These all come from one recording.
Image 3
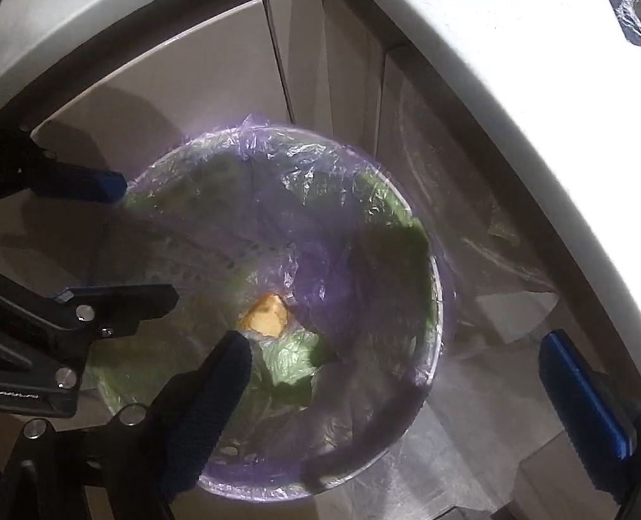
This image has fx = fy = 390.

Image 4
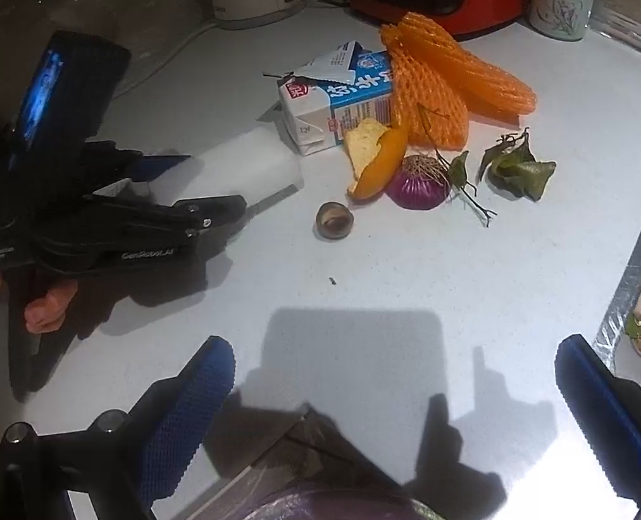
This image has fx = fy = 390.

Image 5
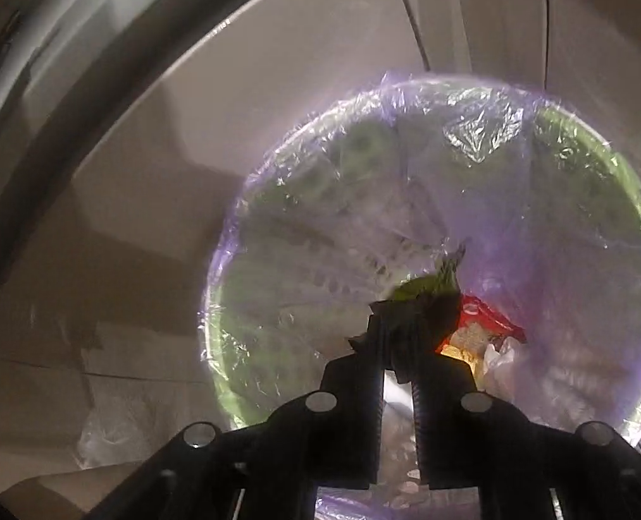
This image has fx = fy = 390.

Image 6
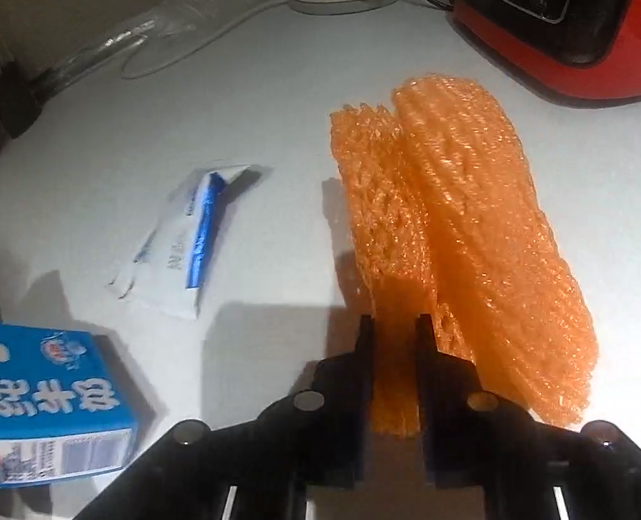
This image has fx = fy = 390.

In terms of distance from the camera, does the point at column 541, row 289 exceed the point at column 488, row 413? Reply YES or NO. YES
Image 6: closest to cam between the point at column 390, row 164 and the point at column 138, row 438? point at column 390, row 164
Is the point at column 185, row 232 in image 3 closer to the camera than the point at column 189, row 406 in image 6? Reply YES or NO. NO
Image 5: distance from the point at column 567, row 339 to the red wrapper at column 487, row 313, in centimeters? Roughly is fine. 12
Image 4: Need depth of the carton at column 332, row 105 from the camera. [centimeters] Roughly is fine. 28
